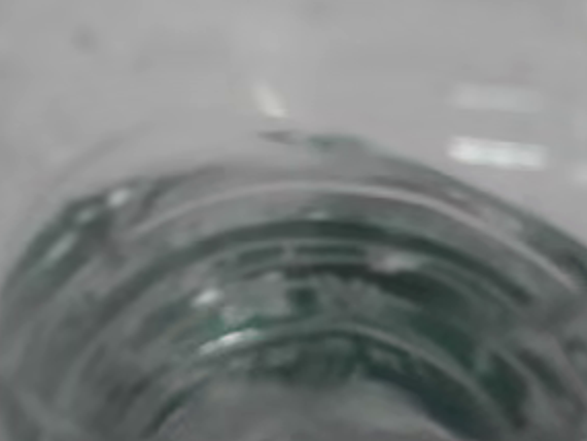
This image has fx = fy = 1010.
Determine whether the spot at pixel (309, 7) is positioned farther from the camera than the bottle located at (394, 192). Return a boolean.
true
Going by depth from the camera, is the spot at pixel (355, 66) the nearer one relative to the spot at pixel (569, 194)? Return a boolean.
false
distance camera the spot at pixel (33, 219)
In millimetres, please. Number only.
258
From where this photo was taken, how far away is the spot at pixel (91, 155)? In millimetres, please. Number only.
284
